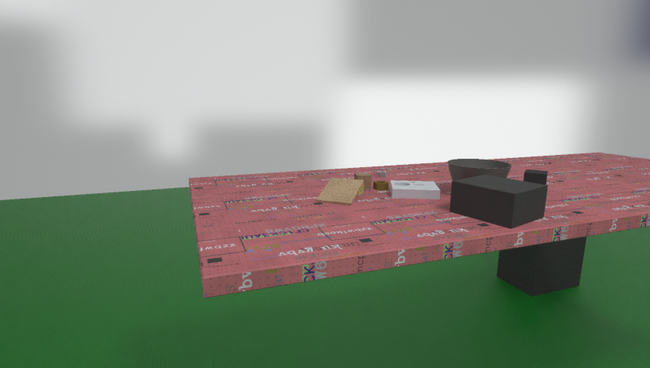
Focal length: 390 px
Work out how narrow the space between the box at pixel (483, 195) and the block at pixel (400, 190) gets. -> 73 mm.
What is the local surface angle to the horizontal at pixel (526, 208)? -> 90 deg.
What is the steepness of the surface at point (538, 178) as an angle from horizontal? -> 89 deg.
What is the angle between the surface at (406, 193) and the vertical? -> 1 deg.
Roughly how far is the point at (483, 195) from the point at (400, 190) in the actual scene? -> 203 mm.
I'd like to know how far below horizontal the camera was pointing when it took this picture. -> 13 deg.
